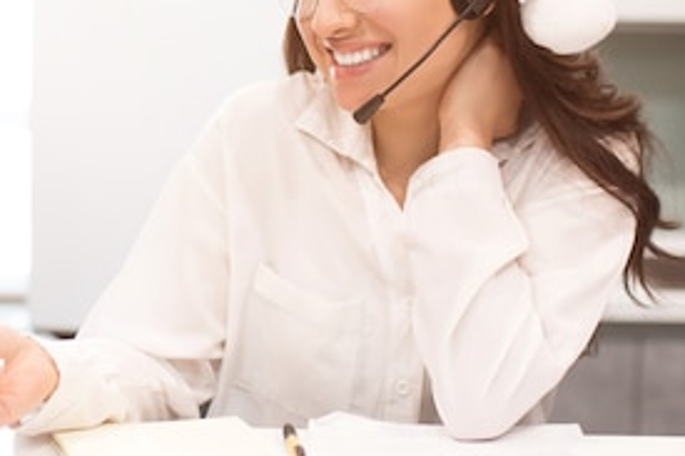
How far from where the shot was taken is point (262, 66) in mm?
2629

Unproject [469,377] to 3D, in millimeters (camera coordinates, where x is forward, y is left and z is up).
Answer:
(1176, -116, -137)

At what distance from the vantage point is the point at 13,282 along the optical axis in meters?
3.91

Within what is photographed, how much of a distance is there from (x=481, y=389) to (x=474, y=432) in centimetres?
4

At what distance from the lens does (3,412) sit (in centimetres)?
105

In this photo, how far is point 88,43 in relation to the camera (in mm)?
2594

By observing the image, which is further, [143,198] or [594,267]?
[143,198]

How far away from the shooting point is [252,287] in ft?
4.72

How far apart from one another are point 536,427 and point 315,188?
39 cm

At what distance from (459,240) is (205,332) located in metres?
0.33

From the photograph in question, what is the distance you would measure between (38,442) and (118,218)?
61.5 inches

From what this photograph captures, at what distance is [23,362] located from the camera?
107 centimetres

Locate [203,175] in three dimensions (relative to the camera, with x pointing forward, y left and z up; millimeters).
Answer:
(1451, 164, 61)

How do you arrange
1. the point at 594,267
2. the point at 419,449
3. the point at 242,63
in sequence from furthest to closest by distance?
the point at 242,63 > the point at 594,267 > the point at 419,449

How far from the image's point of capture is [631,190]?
4.52 feet

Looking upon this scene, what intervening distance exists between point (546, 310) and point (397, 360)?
0.66 ft

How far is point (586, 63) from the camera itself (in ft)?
4.75

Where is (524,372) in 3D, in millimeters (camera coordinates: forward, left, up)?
(1195, -168, -134)

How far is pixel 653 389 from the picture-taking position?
8.58ft

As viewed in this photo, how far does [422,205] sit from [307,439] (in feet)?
1.00

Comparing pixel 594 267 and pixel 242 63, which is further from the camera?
pixel 242 63

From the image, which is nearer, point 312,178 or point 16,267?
point 312,178

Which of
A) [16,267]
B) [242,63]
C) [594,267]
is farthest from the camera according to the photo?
[16,267]
